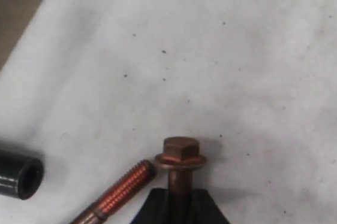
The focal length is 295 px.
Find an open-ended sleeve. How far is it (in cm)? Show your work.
Pixel: (11, 173)
Opposite edges: (6, 195), (15, 151)
Span in the image = sqrt((15 - 6)**2 + (195 - 151)**2) = 45 px
Physical span ~ 1.8 cm
Distance from the camera = focal length * physical span / span in the image = 295 * 1.8 / 45 = 11.8 cm
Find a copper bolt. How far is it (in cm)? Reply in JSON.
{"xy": [180, 157], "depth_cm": 10.9}
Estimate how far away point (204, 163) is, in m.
0.11
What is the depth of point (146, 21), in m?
0.12
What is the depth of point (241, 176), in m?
0.12
